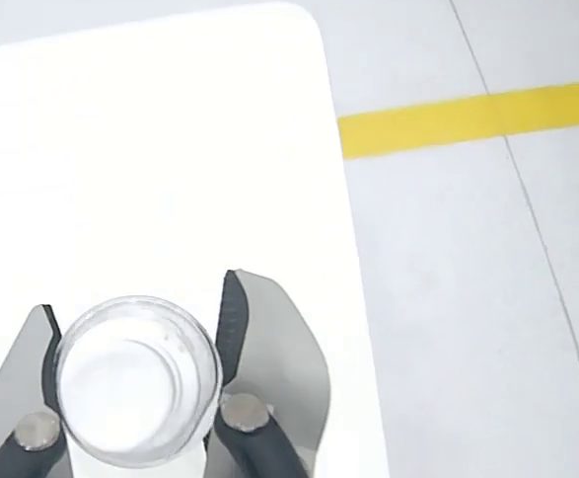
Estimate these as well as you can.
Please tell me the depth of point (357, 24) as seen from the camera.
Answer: 1158 mm
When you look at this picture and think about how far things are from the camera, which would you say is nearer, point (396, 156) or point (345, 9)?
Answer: point (396, 156)
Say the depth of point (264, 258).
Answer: 276 mm
